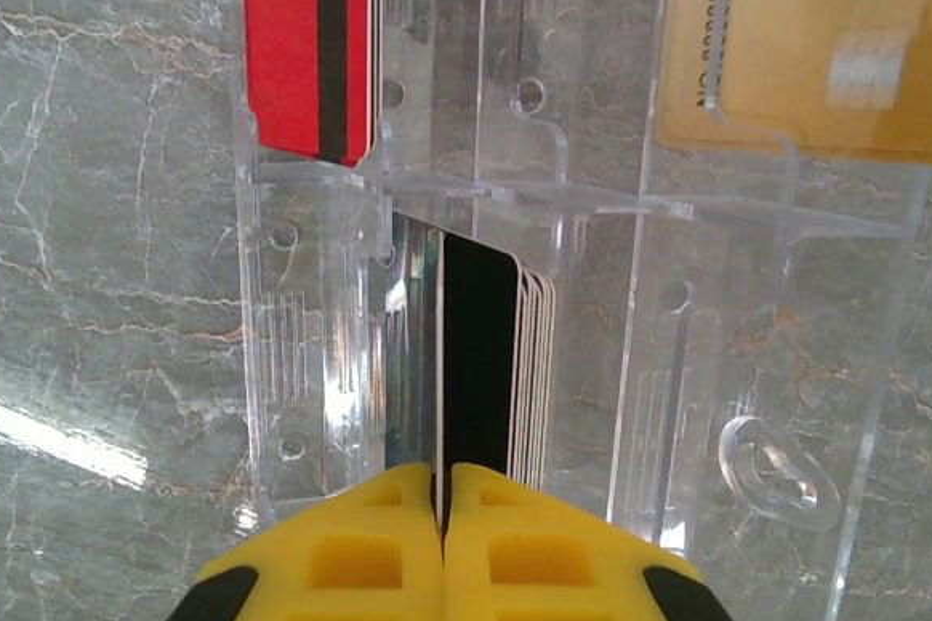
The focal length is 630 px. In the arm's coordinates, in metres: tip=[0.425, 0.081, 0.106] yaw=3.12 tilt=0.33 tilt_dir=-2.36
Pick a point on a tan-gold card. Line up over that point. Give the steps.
Tan-gold card: pixel (801, 2)
Where the gripper would land: (376, 321)
Gap right in the picture ≈ 0.052 m
Gap up in the picture ≈ 0.072 m
Picture right, in the arm's axes = (cos(yaw), sin(yaw)) = (cos(3.12), sin(3.12)) = (-1.000, 0.022)
Picture up, in the arm's axes = (-sin(yaw), cos(yaw)) = (-0.022, -1.000)
Move = gap right × picture right + gap up × picture up = 0.052 × (-1.000, 0.022) + 0.072 × (-0.022, -1.000) = (-0.054, -0.071) m
New position = tip + move = (0.425, 0.081) + (-0.054, -0.071) = (0.371, 0.010) m
Distance to move = √((-0.054)² + (-0.071)²) = 0.089 m
Lined up before the move (within 0.02 m)? 0.089 ≥ 0.02, so no
